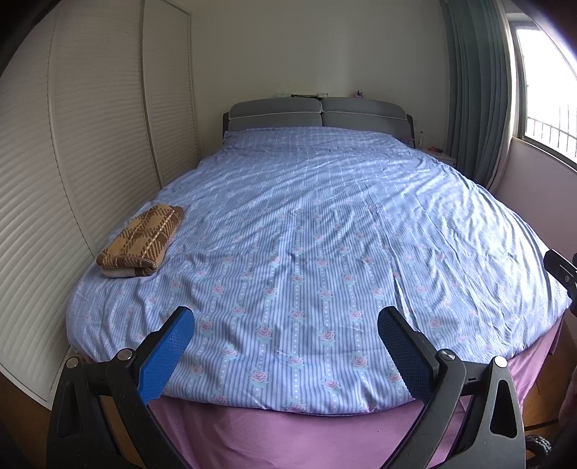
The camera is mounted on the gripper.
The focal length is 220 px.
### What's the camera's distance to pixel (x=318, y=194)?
approx. 0.702 meters

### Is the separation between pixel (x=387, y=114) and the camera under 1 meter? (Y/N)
N

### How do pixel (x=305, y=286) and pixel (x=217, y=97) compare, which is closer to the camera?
pixel (x=305, y=286)

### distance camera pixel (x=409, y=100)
approx. 1.801 meters

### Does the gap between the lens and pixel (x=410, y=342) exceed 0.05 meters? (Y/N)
Y

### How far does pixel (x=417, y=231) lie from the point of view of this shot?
approx. 0.540 meters

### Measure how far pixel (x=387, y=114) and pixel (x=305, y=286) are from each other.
approx. 2.139 meters

